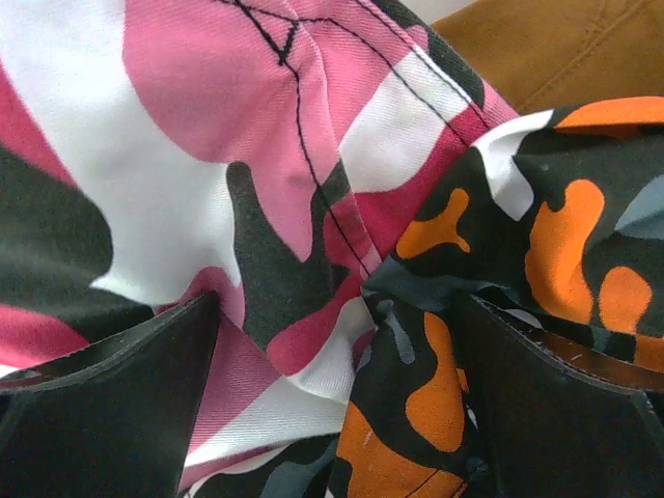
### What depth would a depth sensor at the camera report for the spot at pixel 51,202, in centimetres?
11.9

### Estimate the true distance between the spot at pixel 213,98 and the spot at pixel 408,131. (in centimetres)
6.1

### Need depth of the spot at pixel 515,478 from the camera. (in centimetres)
9.5

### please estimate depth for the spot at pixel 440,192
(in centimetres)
12.8

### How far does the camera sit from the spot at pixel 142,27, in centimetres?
11.2

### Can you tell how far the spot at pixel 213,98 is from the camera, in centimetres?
12.2

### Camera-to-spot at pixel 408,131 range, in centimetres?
13.0

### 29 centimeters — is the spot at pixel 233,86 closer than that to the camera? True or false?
True.

